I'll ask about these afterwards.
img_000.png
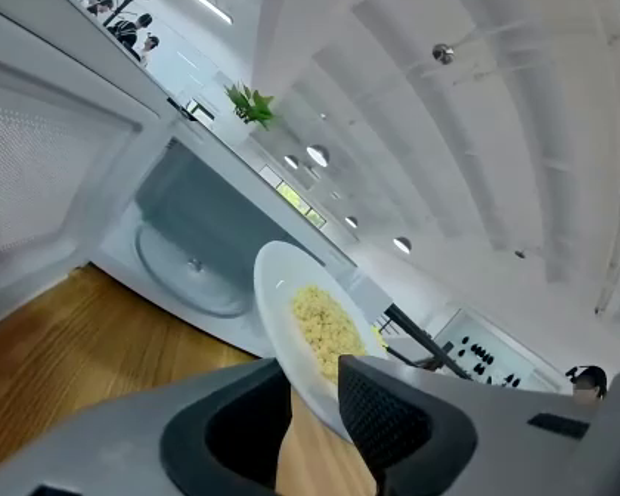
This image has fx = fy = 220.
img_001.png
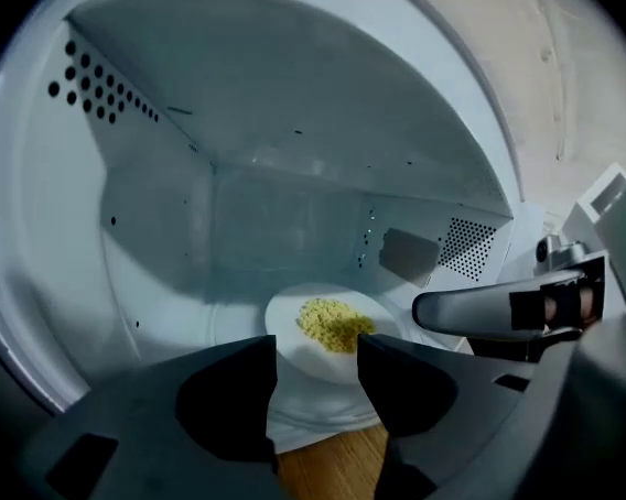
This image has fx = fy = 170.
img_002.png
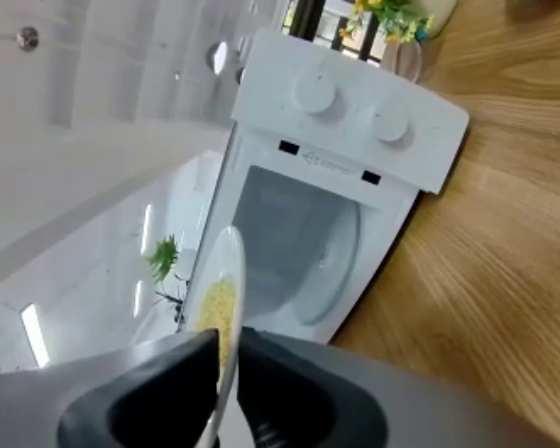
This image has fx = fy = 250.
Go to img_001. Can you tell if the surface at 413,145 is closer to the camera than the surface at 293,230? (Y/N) Y.
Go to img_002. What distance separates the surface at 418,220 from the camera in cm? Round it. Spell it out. Thirty-two centimetres.
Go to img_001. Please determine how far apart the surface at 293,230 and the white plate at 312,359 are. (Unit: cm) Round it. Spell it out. Twenty-one centimetres.
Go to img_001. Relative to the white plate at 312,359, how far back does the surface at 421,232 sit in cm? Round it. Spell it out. Eight centimetres.
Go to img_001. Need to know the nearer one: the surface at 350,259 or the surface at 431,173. The surface at 431,173.
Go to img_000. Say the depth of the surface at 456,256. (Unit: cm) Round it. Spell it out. Four hundred eighty-six centimetres.
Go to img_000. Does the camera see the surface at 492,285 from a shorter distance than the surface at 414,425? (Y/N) N.
